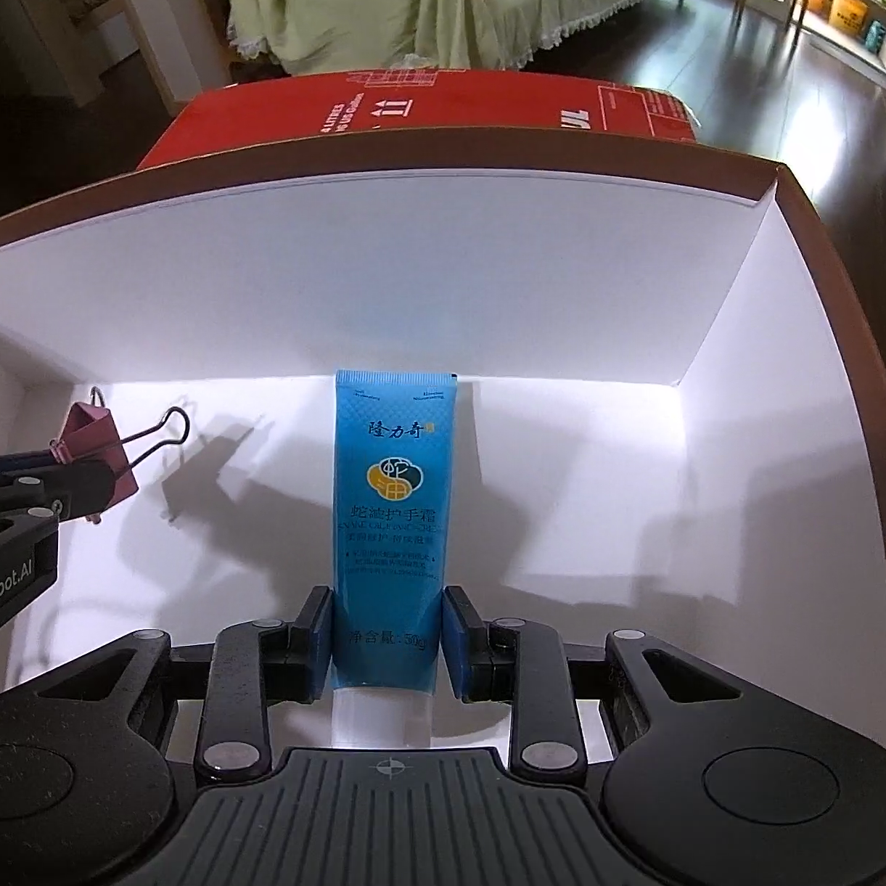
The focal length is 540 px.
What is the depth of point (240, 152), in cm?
12.5
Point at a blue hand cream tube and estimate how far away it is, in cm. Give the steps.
Position in the image: (373, 705)
Endpoints: (333, 559), (444, 561)
Size in pixels = √((444 − 333)² + (561 − 559)²) = 111 px
True size ≈ 2.9 cm
Depth = focal length × true size ÷ size in pixels = 540 × 2.9 ÷ 111 = 14.1 cm
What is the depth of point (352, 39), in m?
1.029
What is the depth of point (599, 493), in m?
0.191
